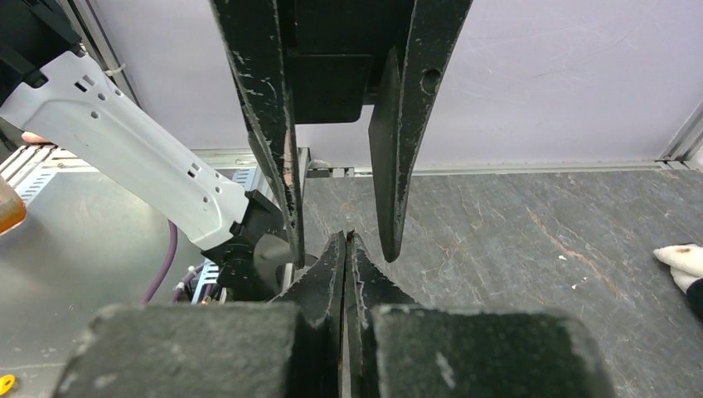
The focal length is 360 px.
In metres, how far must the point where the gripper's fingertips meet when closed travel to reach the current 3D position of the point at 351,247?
0.029

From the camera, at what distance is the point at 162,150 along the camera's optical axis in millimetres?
321

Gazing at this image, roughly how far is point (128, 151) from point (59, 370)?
29.6 centimetres

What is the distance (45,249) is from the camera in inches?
20.93

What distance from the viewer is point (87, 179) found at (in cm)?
64.3

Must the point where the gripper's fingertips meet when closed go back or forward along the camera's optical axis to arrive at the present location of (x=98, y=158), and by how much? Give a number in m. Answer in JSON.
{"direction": "forward", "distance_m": 0.148}

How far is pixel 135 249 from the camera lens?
1.741ft

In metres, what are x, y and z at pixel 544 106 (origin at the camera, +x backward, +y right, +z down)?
(-0.633, 0.346, -0.166)

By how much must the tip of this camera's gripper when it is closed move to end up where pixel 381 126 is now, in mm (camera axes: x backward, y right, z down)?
(-11, 16, -50)

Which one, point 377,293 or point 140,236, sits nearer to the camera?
point 377,293

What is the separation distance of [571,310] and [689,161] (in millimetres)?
478

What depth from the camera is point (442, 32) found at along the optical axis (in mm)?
124

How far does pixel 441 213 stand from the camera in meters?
0.571

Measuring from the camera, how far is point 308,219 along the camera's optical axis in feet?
1.874

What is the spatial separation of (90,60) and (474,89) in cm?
53.8

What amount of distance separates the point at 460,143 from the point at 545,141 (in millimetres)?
165

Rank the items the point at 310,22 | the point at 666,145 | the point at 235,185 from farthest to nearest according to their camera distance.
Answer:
the point at 666,145
the point at 235,185
the point at 310,22

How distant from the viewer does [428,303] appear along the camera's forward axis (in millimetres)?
461

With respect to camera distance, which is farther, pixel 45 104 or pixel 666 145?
pixel 666 145

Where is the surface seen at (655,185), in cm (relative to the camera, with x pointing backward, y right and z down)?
(-60.5, 52.0, -2.5)

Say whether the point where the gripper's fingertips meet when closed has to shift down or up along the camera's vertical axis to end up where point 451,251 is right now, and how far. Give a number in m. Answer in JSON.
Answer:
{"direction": "down", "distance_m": 0.058}

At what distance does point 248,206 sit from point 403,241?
0.805ft

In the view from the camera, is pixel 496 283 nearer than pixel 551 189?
Yes

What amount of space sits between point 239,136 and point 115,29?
9.65 inches

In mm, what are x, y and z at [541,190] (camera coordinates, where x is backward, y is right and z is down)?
(-602, 324, -17)

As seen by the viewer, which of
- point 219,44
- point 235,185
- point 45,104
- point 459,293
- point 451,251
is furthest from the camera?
point 219,44

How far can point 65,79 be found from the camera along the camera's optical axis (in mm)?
264
